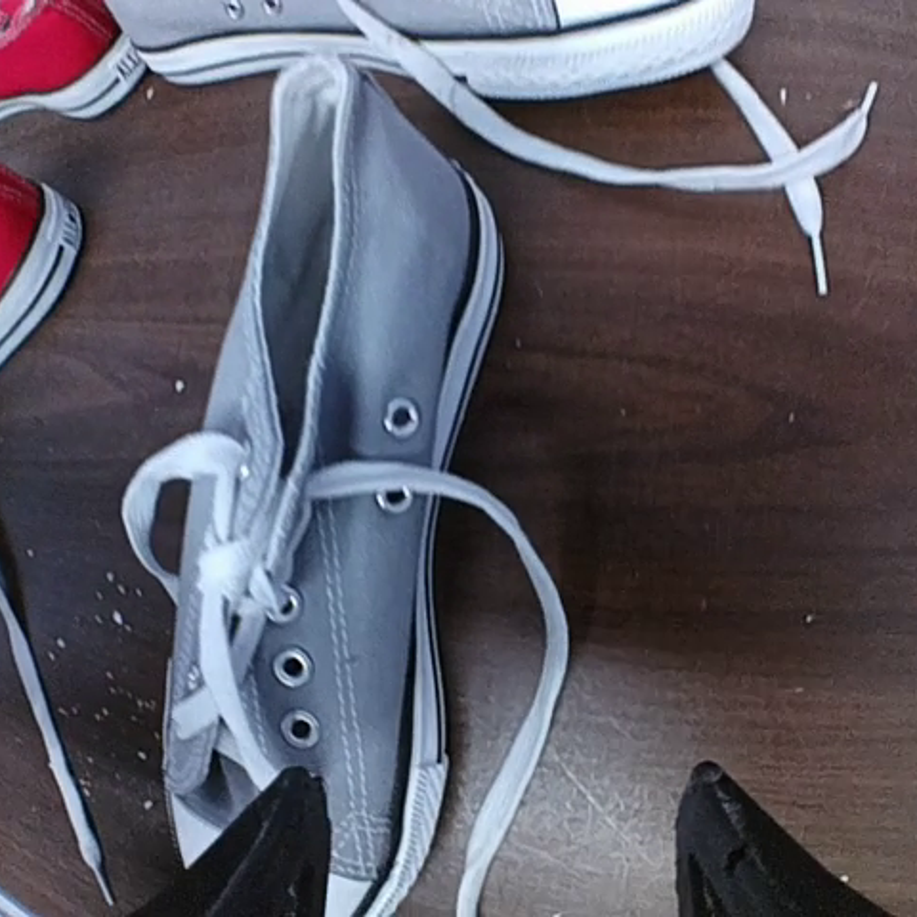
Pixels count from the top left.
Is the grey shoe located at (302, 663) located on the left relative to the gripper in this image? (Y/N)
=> Y
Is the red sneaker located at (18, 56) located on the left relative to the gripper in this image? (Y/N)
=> Y
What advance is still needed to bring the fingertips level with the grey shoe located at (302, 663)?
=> Something like 2.0 in.
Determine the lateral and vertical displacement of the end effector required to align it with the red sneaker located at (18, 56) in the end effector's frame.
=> Go 8.6 in to the left and 6.8 in up.
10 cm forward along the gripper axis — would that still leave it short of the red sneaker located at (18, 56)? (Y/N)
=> Y
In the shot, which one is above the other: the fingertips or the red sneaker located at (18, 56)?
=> The red sneaker located at (18, 56) appears above the fingertips in the shot.
